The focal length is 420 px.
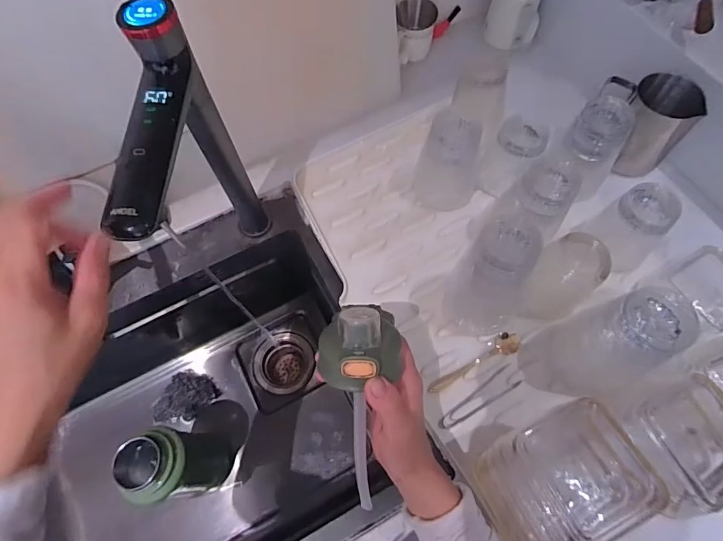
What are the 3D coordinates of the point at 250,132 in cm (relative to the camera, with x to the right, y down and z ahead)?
(-16.7, -20.8, 62.5)

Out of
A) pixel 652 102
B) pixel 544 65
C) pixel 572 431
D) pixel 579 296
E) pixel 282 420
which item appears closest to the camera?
pixel 572 431

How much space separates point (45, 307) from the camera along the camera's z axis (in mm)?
235

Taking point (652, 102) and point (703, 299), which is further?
point (652, 102)

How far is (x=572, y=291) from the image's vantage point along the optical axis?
18.85 inches

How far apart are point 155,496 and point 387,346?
386 mm

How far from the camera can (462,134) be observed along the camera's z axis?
0.51 m

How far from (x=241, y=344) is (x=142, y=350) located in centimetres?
19.9

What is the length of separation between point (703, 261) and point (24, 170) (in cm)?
89.5

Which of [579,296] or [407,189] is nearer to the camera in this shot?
[579,296]

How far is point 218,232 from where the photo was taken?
23.61 inches

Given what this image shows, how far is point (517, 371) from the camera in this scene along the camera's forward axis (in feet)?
1.61

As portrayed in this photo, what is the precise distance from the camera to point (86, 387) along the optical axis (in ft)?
2.43

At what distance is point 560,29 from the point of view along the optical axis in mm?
625

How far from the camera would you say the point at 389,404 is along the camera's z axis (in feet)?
1.01

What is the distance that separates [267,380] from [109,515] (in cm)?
30.4

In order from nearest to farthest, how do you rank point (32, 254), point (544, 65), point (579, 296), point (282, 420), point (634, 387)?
1. point (32, 254)
2. point (634, 387)
3. point (579, 296)
4. point (544, 65)
5. point (282, 420)

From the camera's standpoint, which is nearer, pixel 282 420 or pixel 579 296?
pixel 579 296

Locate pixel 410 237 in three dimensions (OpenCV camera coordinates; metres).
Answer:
(0.067, -0.045, 0.571)

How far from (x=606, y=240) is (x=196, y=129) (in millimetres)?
508

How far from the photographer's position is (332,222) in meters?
0.58

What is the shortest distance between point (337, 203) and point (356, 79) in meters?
0.19

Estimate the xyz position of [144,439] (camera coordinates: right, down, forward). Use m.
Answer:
(-0.266, 0.206, 0.508)
